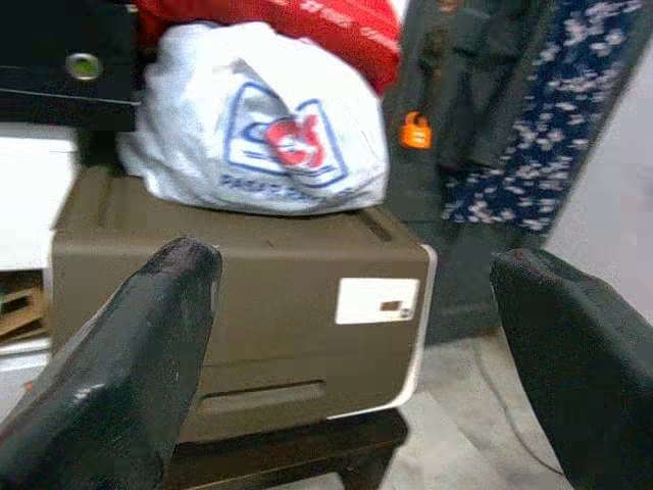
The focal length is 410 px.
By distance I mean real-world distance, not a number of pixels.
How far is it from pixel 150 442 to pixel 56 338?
34.1 centimetres

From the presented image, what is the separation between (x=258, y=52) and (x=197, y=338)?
17.12 inches

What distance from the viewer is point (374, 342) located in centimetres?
46.4

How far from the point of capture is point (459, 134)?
0.951 metres

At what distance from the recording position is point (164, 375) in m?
0.067

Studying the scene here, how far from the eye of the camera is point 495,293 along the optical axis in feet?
0.336

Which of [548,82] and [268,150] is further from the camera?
[548,82]

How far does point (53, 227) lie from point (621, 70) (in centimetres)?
131.9

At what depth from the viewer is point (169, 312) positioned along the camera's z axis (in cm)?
6.8

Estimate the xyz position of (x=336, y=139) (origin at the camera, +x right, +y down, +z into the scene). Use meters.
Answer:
(0.011, -0.117, 0.473)

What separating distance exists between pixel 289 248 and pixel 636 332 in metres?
0.346

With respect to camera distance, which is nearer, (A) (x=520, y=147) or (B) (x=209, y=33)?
(B) (x=209, y=33)

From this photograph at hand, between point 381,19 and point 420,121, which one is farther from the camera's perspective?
point 420,121

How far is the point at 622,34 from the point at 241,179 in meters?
0.983

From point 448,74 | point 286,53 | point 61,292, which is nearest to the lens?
point 61,292

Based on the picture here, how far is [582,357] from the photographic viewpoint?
69 millimetres

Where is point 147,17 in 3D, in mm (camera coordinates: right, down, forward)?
(-200, -247, 450)

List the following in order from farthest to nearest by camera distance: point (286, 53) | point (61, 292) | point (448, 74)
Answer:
point (448, 74), point (286, 53), point (61, 292)

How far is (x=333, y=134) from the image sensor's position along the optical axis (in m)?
0.471

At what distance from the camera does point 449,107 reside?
939 mm

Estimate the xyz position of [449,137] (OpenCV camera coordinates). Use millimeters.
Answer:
(288, -243, 959)

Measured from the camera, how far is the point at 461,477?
3.256 ft
